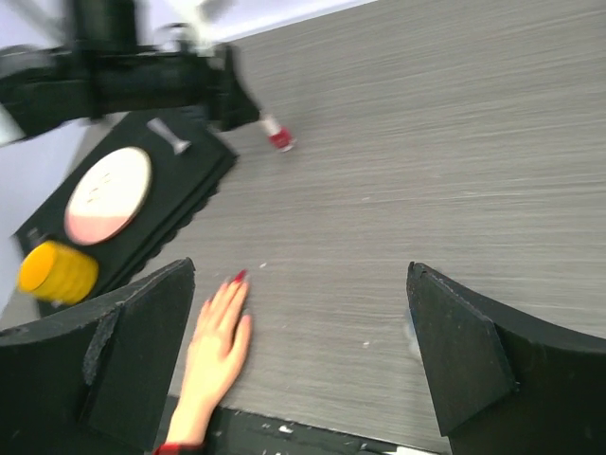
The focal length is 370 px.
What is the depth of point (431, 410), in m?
0.381
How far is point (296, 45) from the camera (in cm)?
70.9
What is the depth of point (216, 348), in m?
0.472
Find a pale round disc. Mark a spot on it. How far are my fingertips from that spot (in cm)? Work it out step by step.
Where the fingertips would meet: at (297, 272), depth ≈ 14.9 cm
Pale round disc: at (108, 198), depth ≈ 72.7 cm
Ahead = object depth - fingertip depth = 72.7 - 14.9 = 57.8 cm
Right of the fingertips ≈ -38.4 cm
Down from the fingertips ≈ -7.4 cm
Distance = sqrt(ahead^2 + right^2 + down^2) = sqrt(57.8^2 + (-38.4)^2 + (-7.4)^2) = 69.8 cm
